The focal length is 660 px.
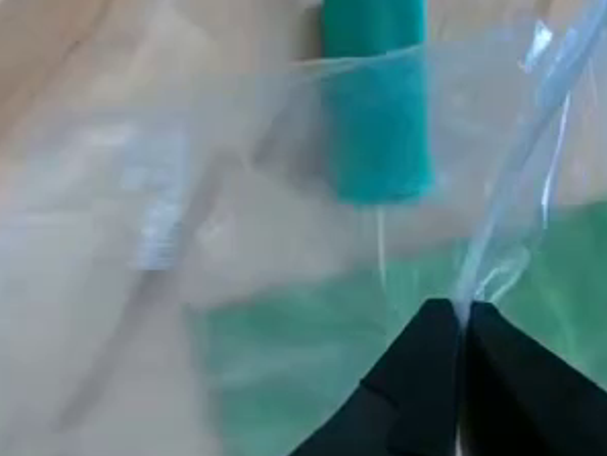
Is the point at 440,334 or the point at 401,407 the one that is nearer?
the point at 401,407

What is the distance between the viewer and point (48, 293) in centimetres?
23.2

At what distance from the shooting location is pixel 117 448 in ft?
0.746

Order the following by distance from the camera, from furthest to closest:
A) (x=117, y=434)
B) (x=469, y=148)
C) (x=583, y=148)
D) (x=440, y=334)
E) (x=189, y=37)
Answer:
1. (x=583, y=148)
2. (x=469, y=148)
3. (x=189, y=37)
4. (x=117, y=434)
5. (x=440, y=334)

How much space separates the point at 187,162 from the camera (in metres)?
0.264

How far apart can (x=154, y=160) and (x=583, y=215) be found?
22.4 centimetres

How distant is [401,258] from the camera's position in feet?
0.958

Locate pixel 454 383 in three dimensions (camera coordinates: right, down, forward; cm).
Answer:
(1.8, 1.8, 7.5)

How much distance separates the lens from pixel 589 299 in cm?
32.9

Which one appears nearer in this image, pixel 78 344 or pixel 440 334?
pixel 440 334

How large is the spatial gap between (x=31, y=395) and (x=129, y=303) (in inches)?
1.61

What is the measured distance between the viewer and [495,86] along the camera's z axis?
0.346 metres

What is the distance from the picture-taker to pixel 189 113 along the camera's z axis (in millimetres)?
269

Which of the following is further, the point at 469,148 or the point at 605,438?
the point at 469,148

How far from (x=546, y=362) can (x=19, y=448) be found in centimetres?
18.7

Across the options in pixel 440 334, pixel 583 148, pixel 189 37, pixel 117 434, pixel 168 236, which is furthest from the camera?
pixel 583 148

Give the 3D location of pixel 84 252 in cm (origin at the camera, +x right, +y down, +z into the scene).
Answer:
(-7.4, 0.8, 24.0)

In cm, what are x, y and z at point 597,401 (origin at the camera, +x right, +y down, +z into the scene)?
(3.2, 1.9, 6.8)

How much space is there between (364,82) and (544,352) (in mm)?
220

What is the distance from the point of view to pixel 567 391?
7.0 cm

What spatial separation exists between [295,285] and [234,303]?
0.026m

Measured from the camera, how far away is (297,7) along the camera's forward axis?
30.5cm

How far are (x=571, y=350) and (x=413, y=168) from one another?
128mm
